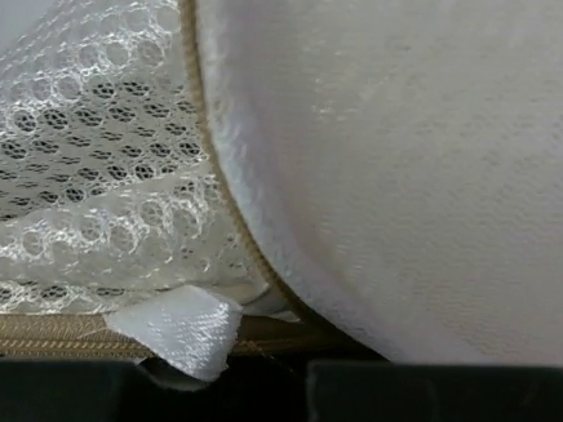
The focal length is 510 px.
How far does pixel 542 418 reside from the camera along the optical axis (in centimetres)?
3.1

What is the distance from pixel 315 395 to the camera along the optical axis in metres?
0.033

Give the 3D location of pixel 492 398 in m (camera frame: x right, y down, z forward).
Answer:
(0.014, 0.012, 0.032)

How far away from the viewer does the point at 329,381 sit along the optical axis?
0.033m

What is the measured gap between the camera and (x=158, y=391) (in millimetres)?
41

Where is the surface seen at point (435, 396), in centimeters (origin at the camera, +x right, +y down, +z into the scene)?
(1.0, 1.2, 3.2)

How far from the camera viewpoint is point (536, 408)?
31mm

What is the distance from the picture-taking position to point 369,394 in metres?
0.032

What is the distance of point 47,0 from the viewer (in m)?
0.345

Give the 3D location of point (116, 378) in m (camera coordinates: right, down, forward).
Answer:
(-0.011, 0.011, 0.035)

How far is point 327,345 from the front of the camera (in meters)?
0.085

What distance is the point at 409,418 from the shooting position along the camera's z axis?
31 mm
